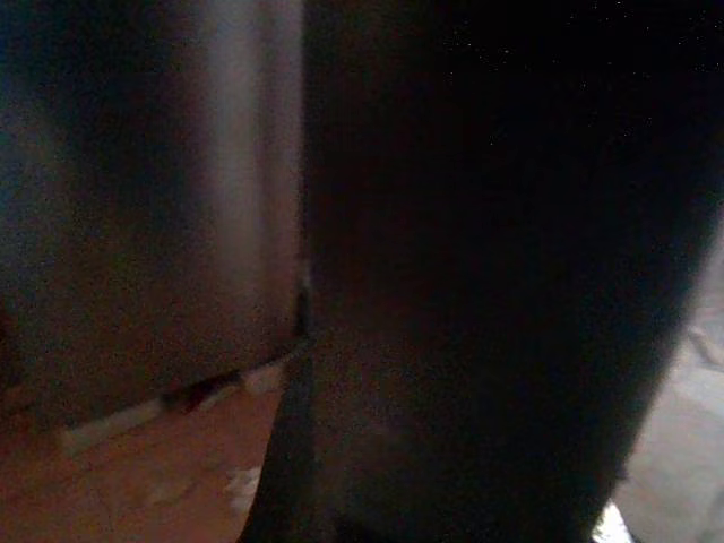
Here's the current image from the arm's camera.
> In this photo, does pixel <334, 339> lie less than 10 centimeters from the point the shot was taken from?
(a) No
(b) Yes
(b) Yes
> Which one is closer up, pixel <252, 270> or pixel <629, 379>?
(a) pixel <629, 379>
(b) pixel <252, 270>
(a) pixel <629, 379>
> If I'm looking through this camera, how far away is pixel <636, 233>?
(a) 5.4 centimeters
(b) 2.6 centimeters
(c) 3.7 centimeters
(a) 5.4 centimeters
